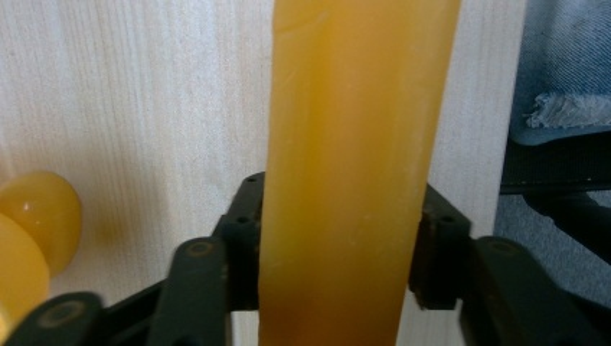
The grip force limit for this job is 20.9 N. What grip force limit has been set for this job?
20.9 N
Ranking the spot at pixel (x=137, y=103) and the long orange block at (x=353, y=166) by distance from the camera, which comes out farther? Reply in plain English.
The spot at pixel (x=137, y=103).
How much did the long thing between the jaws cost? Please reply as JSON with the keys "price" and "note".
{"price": null, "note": "The price can't be told from a photo."}
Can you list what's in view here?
I can see a long yellow-orange object, gripper jaws, rounded yellow things, a pale wood-grain surface, some frayed denim and a grey floor.
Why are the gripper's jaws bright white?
They aren't; they're black.
